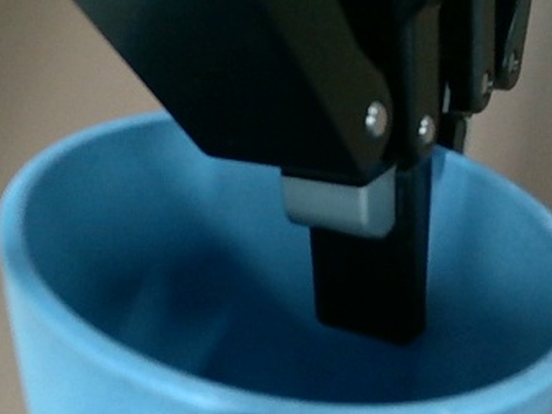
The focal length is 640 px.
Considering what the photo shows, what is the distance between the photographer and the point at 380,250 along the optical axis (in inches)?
4.72

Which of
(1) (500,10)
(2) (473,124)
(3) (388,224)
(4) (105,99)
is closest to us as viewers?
(3) (388,224)

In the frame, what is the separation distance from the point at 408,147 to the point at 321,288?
38mm

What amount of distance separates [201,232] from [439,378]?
0.060 m

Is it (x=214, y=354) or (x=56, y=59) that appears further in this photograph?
(x=56, y=59)

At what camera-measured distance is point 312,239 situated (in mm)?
125

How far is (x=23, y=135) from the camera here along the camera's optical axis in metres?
0.498

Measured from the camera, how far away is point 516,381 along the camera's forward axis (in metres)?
0.082

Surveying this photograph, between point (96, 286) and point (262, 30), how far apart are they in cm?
6.5

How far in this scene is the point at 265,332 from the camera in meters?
0.149

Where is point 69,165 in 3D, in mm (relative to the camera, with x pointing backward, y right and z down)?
(-117, -37, -7)

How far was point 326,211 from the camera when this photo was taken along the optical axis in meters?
0.112

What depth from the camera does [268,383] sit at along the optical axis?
5.96 inches

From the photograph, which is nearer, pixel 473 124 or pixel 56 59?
pixel 473 124

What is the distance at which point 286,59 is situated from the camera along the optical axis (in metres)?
0.087

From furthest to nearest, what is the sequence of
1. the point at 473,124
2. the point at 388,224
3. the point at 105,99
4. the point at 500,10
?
the point at 105,99, the point at 473,124, the point at 500,10, the point at 388,224

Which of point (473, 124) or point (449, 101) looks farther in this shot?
point (473, 124)

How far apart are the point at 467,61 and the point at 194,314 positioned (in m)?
0.080

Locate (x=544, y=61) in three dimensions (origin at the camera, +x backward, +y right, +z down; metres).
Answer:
(-0.446, 0.190, -0.103)

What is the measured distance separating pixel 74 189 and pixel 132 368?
52mm

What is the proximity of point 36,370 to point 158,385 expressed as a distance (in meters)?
0.024

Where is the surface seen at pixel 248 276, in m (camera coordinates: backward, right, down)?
(-0.145, -0.006, 0.016)

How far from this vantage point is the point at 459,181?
128mm
